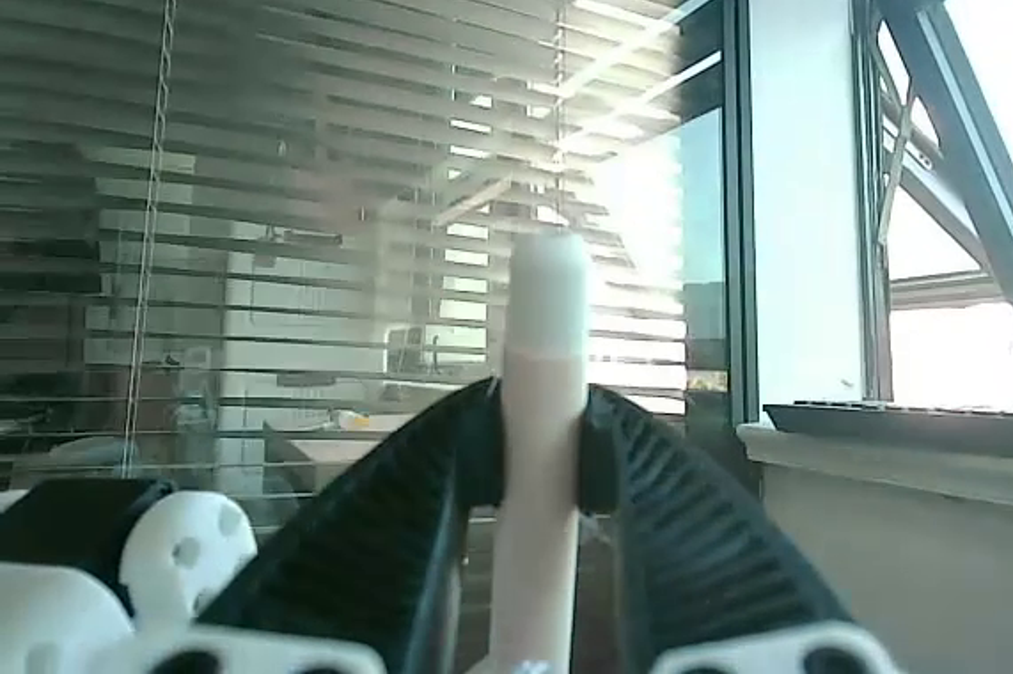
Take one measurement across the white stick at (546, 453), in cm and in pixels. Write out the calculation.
Physical size ≈ 1.1 cm
Endpoints: (504, 451), (576, 455)
Apparent size = sqrt((576 - 504)^2 + (455 - 451)^2) = 72 px
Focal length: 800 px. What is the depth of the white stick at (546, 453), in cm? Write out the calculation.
Distance from the camera = focal length * physical size / apparent size = 800 * 1.1 / 72 = 12.2 cm
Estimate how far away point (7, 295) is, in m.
0.531
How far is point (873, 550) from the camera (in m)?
0.611
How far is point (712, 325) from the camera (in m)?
0.776
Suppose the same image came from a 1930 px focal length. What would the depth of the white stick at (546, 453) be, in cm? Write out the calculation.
Distance from the camera = focal length * physical size / apparent size = 1930 * 1.1 / 72 = 29.5 cm
